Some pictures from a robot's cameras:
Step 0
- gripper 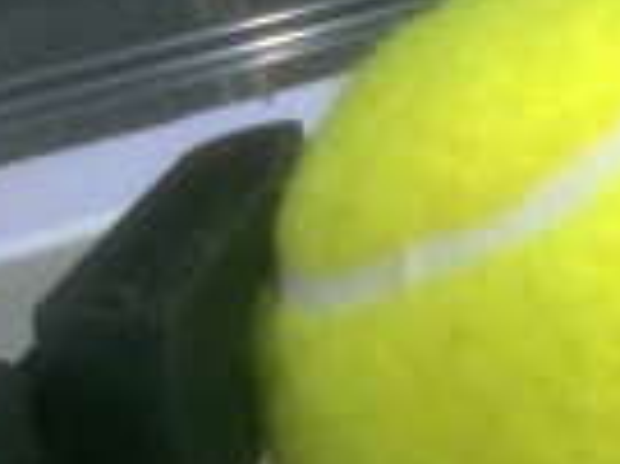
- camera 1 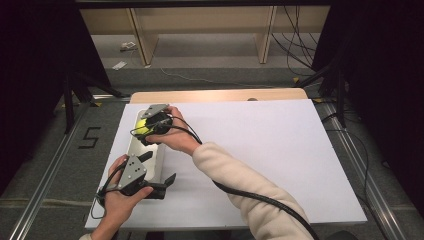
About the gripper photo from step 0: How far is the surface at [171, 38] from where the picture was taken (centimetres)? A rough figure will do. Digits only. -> 125
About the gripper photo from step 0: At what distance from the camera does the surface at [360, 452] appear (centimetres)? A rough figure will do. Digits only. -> 7
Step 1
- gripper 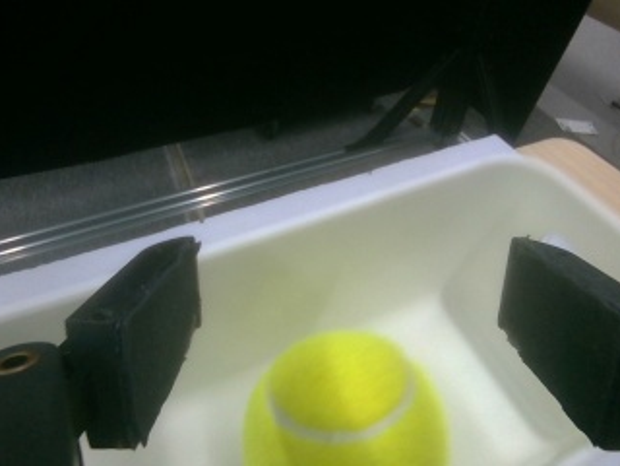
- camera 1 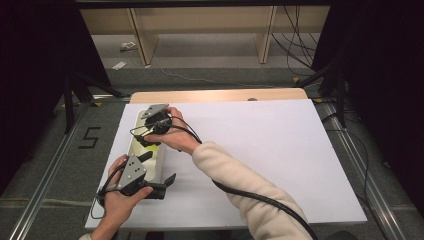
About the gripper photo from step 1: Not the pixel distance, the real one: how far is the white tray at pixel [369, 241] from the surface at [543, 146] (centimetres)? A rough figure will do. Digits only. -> 29
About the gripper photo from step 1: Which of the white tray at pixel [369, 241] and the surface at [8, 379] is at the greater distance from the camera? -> white tray at pixel [369, 241]
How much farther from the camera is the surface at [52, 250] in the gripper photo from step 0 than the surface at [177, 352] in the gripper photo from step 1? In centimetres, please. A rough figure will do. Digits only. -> 6
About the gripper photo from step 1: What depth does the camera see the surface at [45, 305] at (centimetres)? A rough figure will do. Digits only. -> 12
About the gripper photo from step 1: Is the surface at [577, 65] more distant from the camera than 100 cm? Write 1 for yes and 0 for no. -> 1
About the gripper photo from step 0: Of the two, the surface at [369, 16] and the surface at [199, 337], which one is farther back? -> surface at [369, 16]
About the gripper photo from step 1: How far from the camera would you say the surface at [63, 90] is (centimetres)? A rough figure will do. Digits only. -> 93
